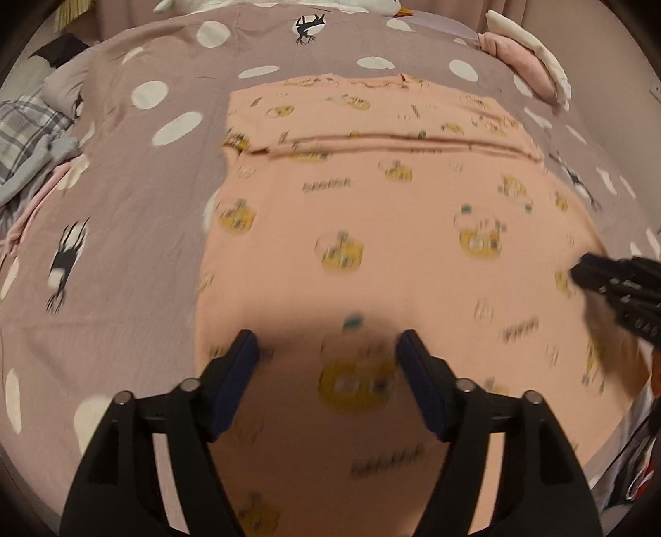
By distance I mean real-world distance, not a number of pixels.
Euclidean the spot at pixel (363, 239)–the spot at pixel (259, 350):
8.2 cm
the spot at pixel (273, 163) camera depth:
17.6 cm
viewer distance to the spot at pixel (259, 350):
11.1 cm
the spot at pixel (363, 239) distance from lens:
14.3 cm
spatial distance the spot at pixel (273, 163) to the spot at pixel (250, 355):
13.9 cm
